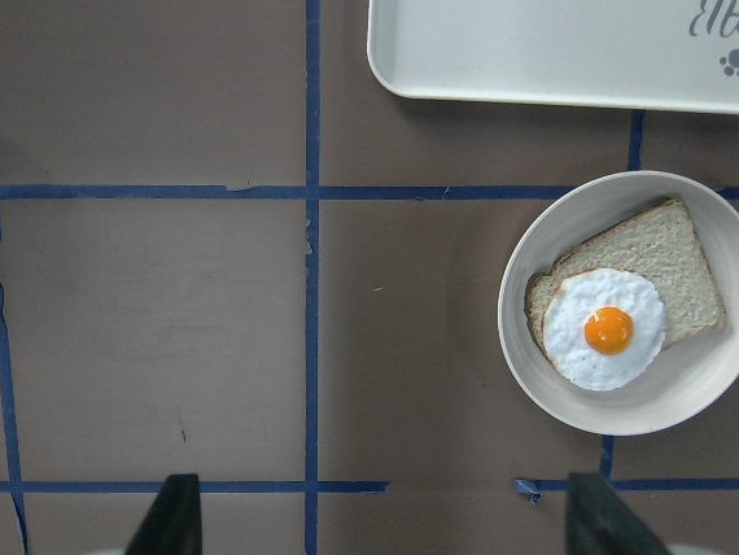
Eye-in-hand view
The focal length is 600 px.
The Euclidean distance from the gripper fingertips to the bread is 0.37m.
